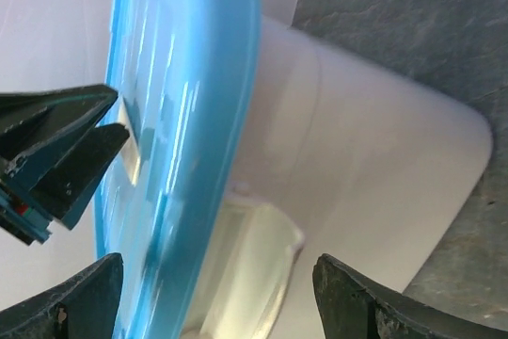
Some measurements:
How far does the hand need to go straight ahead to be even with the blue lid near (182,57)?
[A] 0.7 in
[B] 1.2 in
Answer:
B
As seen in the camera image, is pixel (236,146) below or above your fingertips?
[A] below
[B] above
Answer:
B
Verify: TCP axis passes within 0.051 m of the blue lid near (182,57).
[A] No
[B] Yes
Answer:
A
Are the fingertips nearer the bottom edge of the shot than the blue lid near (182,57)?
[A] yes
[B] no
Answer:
A
